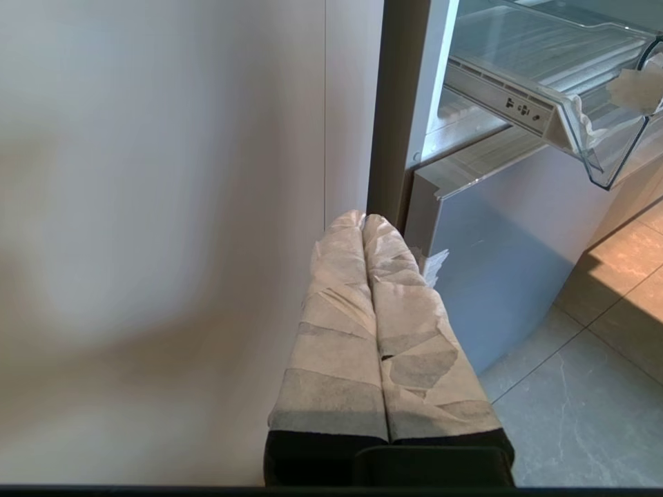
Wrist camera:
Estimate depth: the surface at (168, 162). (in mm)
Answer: 378 mm
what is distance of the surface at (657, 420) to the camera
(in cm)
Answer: 116.9 cm
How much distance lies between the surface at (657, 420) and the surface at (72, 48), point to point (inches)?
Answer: 57.2 in
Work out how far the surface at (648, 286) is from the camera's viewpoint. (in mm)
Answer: 1475 mm
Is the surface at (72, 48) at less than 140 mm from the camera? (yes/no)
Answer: No
